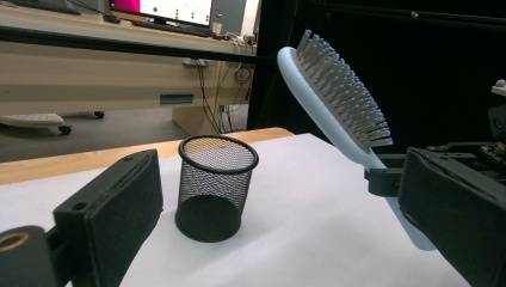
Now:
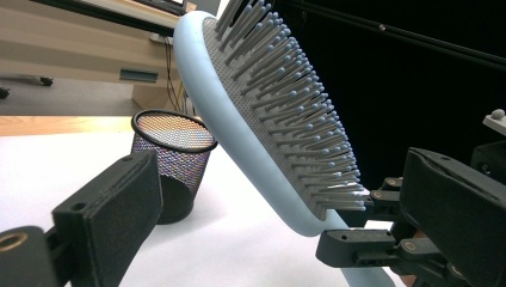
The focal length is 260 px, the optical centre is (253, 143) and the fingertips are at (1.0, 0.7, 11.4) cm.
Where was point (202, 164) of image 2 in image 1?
[245, 183]
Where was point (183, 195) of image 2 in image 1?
[231, 213]
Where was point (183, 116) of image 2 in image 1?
[223, 138]
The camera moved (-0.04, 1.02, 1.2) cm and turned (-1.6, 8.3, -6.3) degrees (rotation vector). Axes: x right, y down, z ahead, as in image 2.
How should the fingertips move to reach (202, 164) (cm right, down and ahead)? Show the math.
Match in image 1: (245, 183)
Lens distortion: small
Without the rotation = (245, 183) rotated by (1.6, -8.3, 6.3) degrees = (203, 173)
Disparity in y = 173 − 164 = 9 px, too small to triangulate
Estimated depth ≈ 27.5 cm
Right of the camera = (x − centre x) × depth ÷ focal length = (202 − 253) × 27.5 ÷ 260 = -5.4 cm
Down from the camera = (y − centre y) × depth ÷ focal length = (164 − 143) × 27.5 ÷ 260 = 2.2 cm
From the fingertips = (right, down, depth) − fingertips = (-5.4, 2.2, 27.5) − (1.0, 0.7, 11.4) = (-6.4, 1.5, 16.1) cm
If I closed now, would that point be between the fingertips? no
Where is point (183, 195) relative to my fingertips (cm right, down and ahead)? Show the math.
Match in image 1: (231, 213)
Lens distortion: small
Without the rotation = (231, 213) rotated by (1.6, -8.3, 6.3) degrees = (185, 202)
Disparity in y = 202 − 195 = 7 px, too small to triangulate
Estimated depth ≈ 27.8 cm
Right of the camera = (x − centre x) × depth ÷ focal length = (183 − 253) × 27.8 ÷ 260 = -7.5 cm
Down from the camera = (y − centre y) × depth ÷ focal length = (195 − 143) × 27.8 ÷ 260 = 5.6 cm
From the fingertips = (right, down, depth) − fingertips = (-7.5, 5.6, 27.8) − (1.0, 0.7, 11.4) = (-8.5, 4.9, 16.4) cm
If I closed now, would that point be between the fingertips? no
